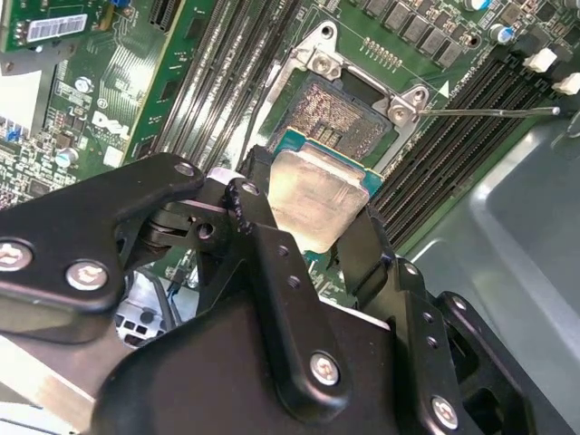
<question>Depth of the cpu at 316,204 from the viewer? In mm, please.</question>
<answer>146 mm</answer>
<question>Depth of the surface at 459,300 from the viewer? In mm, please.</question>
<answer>115 mm</answer>
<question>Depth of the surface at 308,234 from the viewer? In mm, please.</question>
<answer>154 mm</answer>
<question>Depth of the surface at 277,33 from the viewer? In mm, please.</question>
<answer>166 mm</answer>
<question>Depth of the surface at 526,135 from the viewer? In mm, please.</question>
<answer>192 mm</answer>
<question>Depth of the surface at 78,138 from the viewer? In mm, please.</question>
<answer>198 mm</answer>
